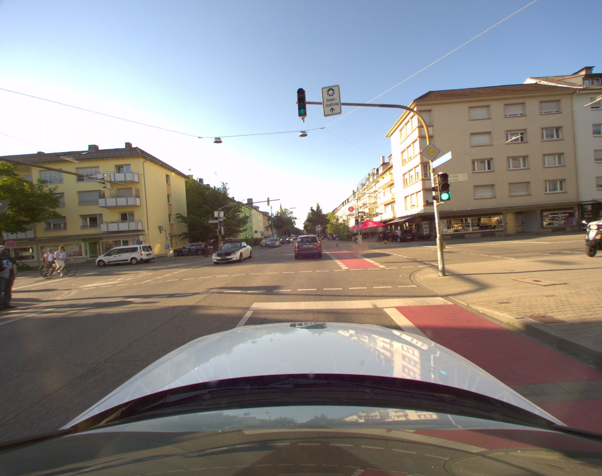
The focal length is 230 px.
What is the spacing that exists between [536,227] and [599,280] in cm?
2618

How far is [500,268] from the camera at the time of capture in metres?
7.32

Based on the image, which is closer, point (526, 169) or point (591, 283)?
point (591, 283)

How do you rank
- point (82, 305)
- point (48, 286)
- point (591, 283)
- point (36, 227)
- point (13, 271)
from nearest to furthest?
point (591, 283) < point (82, 305) < point (13, 271) < point (48, 286) < point (36, 227)

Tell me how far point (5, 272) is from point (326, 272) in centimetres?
993

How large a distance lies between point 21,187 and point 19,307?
1065 inches

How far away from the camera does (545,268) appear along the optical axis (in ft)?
22.3

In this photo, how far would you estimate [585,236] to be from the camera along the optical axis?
8497 mm

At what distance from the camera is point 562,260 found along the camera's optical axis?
303 inches

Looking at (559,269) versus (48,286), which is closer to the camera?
(559,269)

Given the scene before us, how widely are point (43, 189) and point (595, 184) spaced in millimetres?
56127

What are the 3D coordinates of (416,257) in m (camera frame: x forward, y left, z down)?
(11.56, -5.71, 1.04)

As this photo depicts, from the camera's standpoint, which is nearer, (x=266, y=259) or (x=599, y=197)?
(x=266, y=259)

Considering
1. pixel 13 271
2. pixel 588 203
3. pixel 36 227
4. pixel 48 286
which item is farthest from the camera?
pixel 36 227

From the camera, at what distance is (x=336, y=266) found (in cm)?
1002

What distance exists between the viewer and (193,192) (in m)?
39.2

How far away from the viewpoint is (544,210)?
936 inches

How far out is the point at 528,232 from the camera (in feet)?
80.2

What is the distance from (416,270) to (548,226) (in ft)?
86.0

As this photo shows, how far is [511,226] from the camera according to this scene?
2505 cm

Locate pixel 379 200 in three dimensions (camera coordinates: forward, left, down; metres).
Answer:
(39.00, -12.94, -6.20)

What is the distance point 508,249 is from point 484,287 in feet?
31.2

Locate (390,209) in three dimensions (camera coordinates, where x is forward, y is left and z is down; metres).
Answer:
(37.65, -14.16, -4.47)
